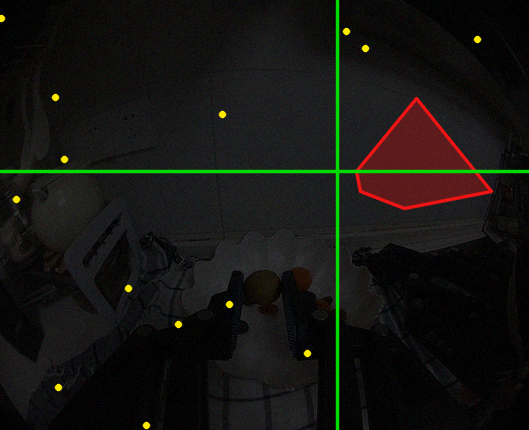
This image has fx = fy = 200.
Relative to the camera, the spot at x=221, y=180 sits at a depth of 0.347 m.
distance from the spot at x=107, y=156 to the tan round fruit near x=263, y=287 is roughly 0.382 m
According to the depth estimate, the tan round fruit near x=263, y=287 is 0.113 m from the camera.
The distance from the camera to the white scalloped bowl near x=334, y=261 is 0.349 m.
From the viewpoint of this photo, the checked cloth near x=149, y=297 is 0.300 m away.
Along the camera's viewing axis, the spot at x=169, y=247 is 0.382 m out.
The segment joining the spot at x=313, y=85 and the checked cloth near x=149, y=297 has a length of 0.455 m.
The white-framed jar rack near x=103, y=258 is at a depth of 0.241 m.
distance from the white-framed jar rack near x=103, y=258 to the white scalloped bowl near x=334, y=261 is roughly 0.393 m
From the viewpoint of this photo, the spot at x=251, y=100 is 0.278 m away.
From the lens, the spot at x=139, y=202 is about 0.353 m away.
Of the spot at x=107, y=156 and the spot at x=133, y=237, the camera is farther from the spot at x=133, y=237.
